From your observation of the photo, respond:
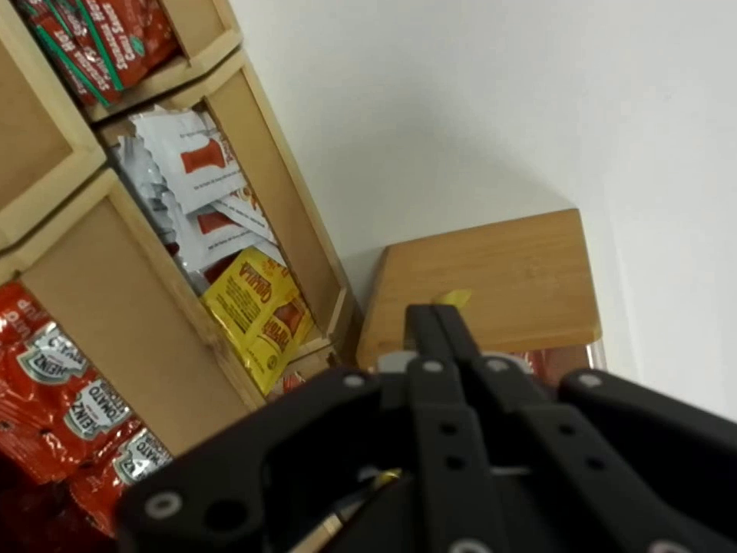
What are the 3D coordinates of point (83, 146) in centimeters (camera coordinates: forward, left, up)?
(18.9, 9.9, 4.5)

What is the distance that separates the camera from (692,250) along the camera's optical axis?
0.31m

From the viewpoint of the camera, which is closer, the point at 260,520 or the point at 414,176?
the point at 260,520

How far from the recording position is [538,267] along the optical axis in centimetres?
29.0

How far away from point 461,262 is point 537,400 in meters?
0.20

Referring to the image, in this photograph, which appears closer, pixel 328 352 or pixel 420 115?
pixel 420 115

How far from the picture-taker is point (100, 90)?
21.7cm

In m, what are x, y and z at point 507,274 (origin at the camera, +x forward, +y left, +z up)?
(0.295, -0.071, 0.001)

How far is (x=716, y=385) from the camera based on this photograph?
369 mm

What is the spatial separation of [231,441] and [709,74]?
26.5cm

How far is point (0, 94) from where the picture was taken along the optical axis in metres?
0.17

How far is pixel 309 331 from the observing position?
320mm

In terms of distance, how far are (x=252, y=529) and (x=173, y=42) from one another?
220 millimetres

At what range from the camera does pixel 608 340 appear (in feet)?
1.19

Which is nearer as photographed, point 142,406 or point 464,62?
point 142,406

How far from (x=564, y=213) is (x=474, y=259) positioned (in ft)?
0.18

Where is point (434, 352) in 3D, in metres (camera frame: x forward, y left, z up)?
(0.136, -0.016, -0.018)

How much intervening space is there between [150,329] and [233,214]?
0.273 ft

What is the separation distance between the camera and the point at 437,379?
0.12 meters

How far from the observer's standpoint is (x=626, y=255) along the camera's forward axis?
0.32 meters

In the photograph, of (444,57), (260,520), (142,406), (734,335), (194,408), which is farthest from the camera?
(734,335)

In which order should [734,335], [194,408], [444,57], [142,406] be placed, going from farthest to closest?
1. [734,335]
2. [444,57]
3. [194,408]
4. [142,406]

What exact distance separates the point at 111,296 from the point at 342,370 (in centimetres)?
11.5
